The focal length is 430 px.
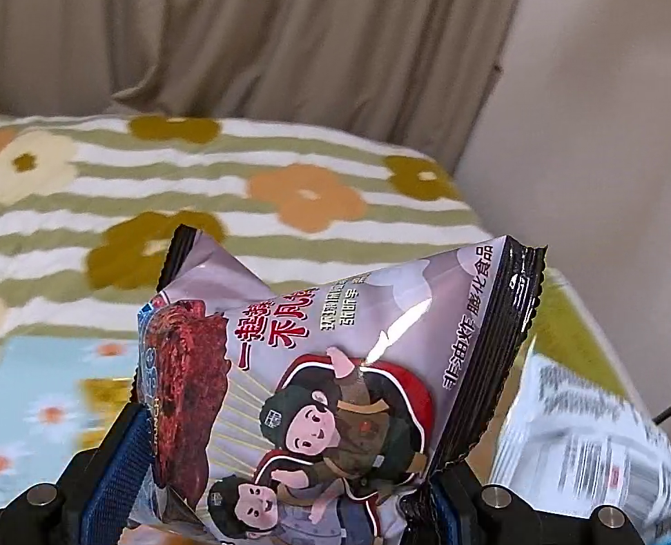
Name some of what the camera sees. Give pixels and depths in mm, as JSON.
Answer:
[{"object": "purple snack bag", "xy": [313, 406], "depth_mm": 78}, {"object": "striped flowered blanket", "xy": [50, 213], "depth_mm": 754}]

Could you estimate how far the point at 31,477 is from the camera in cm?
26.2

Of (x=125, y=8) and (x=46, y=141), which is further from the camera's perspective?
(x=125, y=8)

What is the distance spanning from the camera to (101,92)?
3.869 feet

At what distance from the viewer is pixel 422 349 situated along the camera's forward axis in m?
0.084

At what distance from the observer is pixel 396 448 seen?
7.7cm

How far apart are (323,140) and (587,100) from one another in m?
0.795

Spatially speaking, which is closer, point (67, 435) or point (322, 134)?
point (67, 435)

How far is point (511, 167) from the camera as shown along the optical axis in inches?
50.27

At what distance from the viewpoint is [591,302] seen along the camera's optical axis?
95.6cm

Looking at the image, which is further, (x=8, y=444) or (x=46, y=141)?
(x=46, y=141)

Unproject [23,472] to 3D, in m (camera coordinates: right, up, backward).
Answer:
(-0.264, -0.171, -0.262)

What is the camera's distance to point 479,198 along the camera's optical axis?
4.701ft

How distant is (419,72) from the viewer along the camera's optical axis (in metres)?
1.397

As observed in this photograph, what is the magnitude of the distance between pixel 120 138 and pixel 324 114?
0.713m

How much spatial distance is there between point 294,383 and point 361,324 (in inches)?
0.71

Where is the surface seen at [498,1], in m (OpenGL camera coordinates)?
(0.584, 0.920, -1.156)

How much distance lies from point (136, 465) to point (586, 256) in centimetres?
115.2
